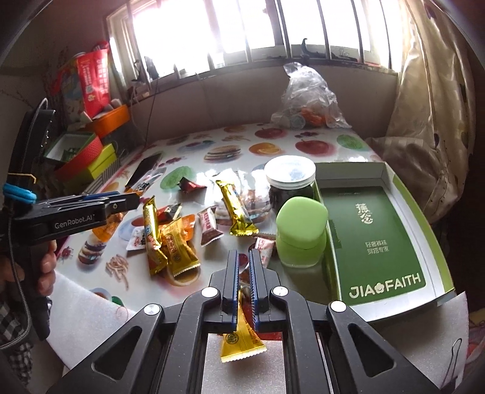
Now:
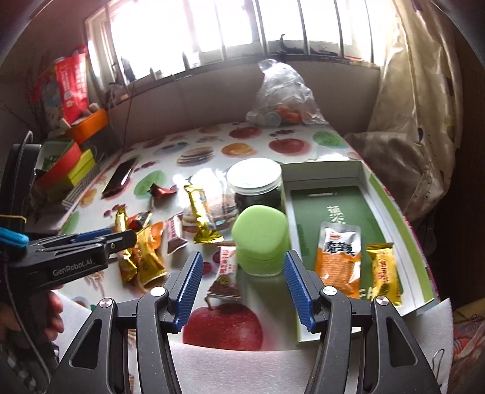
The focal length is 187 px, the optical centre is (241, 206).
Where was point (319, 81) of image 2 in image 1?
[340, 86]
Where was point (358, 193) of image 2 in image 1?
[382, 193]
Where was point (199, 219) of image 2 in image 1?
[235, 211]
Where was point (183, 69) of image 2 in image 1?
[208, 69]
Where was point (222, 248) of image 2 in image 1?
[258, 239]
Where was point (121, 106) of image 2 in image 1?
[143, 103]
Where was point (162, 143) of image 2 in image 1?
[186, 141]
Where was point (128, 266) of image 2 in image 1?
[158, 257]
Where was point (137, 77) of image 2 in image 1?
[160, 75]
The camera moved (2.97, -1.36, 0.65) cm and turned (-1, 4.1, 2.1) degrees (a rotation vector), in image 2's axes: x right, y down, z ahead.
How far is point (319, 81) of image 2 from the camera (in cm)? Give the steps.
In image 1: (340, 86)
Lens distortion: too large to triangulate
Depth by eye ~ 49.8 cm
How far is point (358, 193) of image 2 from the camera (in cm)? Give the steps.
In image 1: (382, 193)
Lens distortion: too large to triangulate
Depth by eye ~ 25.2 cm
